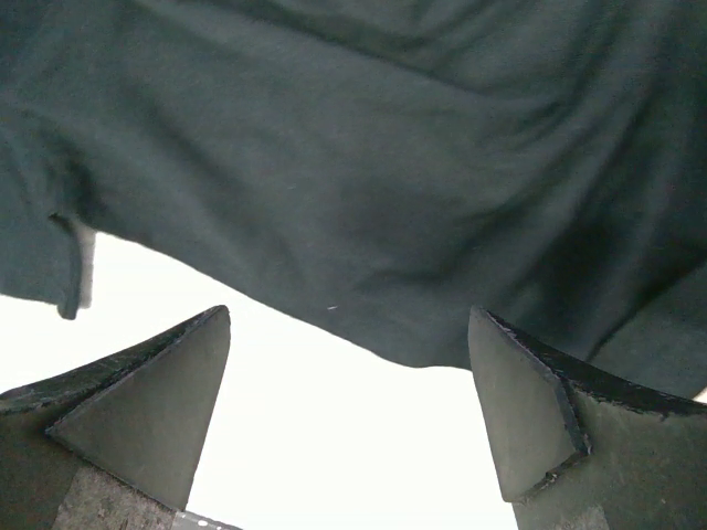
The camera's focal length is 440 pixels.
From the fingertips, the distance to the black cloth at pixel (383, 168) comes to 65 mm.
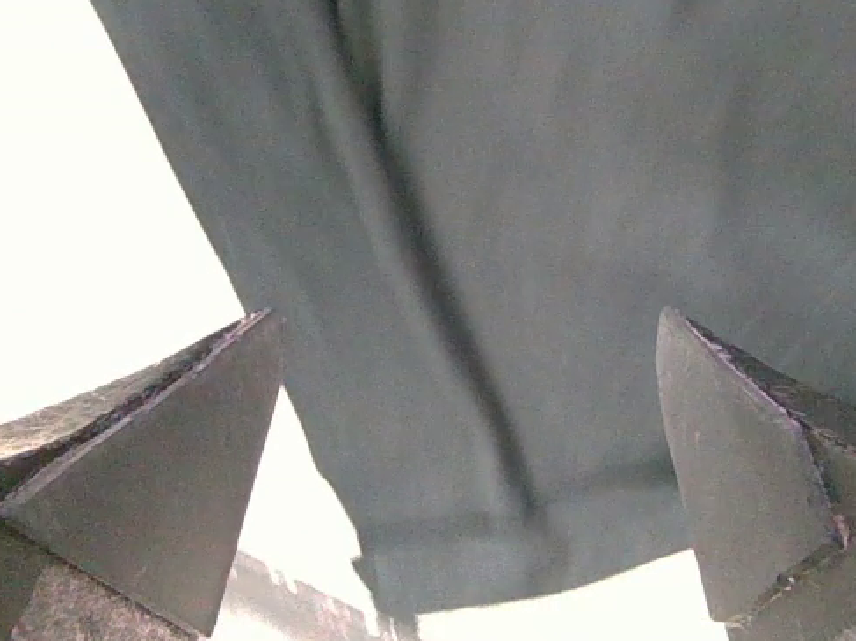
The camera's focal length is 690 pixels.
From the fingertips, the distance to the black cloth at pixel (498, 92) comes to 138 mm.
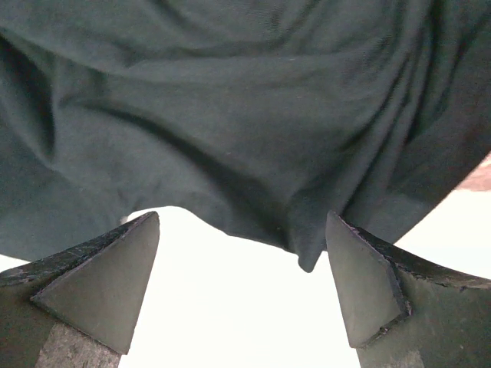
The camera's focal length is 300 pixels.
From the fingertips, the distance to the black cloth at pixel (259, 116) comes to 66 mm.
